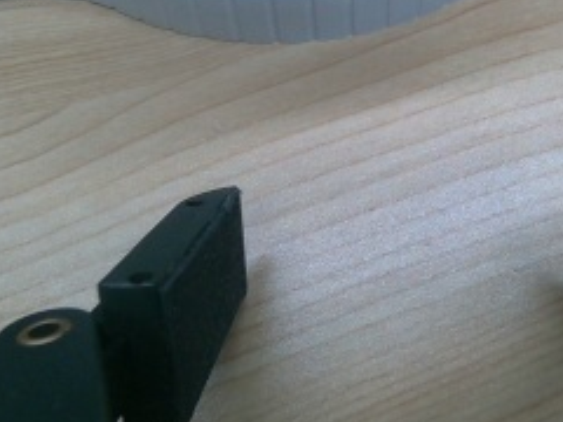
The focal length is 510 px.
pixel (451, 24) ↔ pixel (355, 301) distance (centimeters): 8
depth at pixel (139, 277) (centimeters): 7
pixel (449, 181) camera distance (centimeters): 11
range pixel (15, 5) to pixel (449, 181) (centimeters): 13
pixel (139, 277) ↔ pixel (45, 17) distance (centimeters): 12
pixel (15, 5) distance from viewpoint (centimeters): 16
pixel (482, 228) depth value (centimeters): 11
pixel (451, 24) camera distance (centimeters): 14
